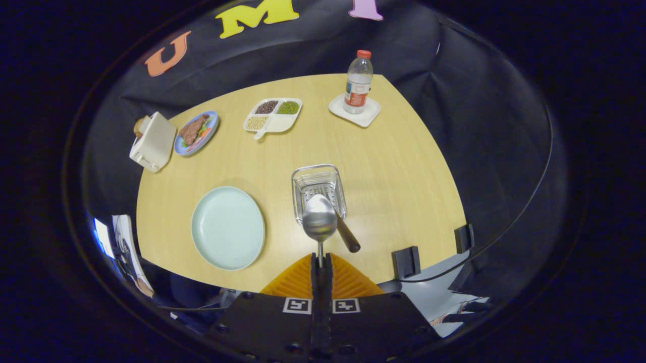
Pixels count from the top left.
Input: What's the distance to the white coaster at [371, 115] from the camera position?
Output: 40.3 centimeters
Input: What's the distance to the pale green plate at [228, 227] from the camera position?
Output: 30.2 centimeters
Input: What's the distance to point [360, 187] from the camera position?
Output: 33.2 centimeters
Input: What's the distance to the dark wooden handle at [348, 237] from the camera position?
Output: 16.4 centimeters
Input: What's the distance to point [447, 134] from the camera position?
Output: 65.0 centimeters
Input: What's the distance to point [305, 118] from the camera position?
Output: 41.7 centimeters
